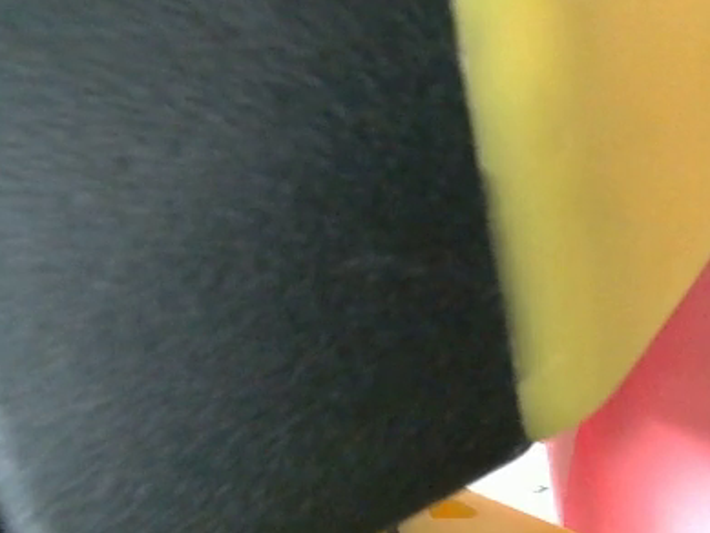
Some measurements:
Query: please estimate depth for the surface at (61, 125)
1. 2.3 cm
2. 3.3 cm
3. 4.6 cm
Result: 2. 3.3 cm
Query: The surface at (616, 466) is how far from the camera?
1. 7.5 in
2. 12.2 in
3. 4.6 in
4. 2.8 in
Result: 3. 4.6 in
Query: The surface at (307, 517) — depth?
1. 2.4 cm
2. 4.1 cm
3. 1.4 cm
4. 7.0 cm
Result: 2. 4.1 cm
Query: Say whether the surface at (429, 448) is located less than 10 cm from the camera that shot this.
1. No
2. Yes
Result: 2. Yes
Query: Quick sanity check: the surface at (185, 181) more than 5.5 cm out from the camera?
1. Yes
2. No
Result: 2. No
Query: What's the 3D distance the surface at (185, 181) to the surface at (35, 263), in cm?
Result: 0.8 cm
